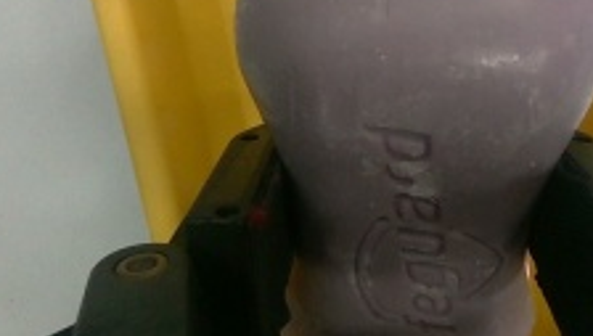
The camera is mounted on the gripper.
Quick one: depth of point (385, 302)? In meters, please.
Point (385, 302) sits about 0.08 m away.
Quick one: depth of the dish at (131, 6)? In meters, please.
The dish at (131, 6) sits about 0.10 m away.
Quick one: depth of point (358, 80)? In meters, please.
Point (358, 80) sits about 0.06 m away.
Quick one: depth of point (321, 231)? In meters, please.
Point (321, 231) sits about 0.08 m away.
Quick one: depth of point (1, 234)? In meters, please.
Point (1, 234) sits about 0.15 m away.
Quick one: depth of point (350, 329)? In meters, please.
Point (350, 329) sits about 0.08 m away.
